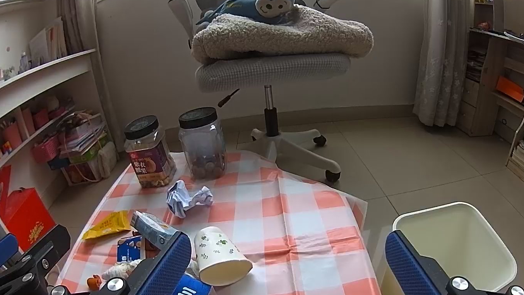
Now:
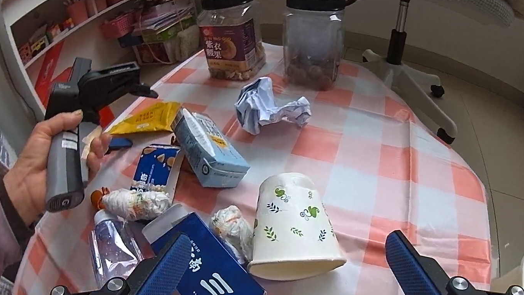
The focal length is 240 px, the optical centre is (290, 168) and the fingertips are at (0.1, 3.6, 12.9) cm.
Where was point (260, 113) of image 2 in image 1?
[182, 203]
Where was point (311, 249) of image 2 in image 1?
[226, 257]
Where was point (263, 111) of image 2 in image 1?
[184, 201]
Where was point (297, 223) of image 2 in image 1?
[216, 248]
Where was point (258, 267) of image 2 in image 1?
[204, 274]
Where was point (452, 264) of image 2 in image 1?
[326, 248]
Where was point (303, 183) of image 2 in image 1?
[215, 231]
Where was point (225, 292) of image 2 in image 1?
[192, 293]
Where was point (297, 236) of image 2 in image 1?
[217, 253]
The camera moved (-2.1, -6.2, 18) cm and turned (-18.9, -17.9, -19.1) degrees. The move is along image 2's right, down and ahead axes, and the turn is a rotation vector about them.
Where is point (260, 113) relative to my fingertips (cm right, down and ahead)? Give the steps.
Same point in image 1: (182, 203)
Lens distortion: too large to triangulate
Depth ~ 27.9 cm
Right of the camera = (x - centre x) * depth / focal length = (260 - 290) * 27.9 / 240 = -3.5 cm
Down from the camera = (y - centre y) * depth / focal length = (113 - 168) * 27.9 / 240 = -6.4 cm
Offset = (right, down, depth) - fingertips = (-3.5, -6.4, 27.9) - (0.1, 3.6, 12.9) = (-3.6, -10.0, 15.0) cm
Between the fingers? no
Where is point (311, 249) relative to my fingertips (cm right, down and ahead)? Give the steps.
Same point in image 1: (226, 257)
Lens distortion: small
Corrected for the turn = (226, 257) rotated by (18.9, 17.9, 19.1) degrees = (293, 162)
Parallax in y = 162 - 249 = -87 px
Pixels from centre = 162 - 168 = -6 px
Depth = (focal length * move down - pixels from centre * move ahead) / parallax = (240 * (-6.2) - (-6) * 18) / (-87) = (-1488 - (-108)) / (-87) = -1380 / (-87) = 15.9 cm
Right of the camera ~ 1.5 cm
Down from the camera ~ 5.7 cm
Offset = (right, down, depth) - fingertips = (1.5, 5.7, 15.9) - (0.1, 3.6, 12.9) = (1.4, 2.1, 3.0) cm
Between the fingers? no
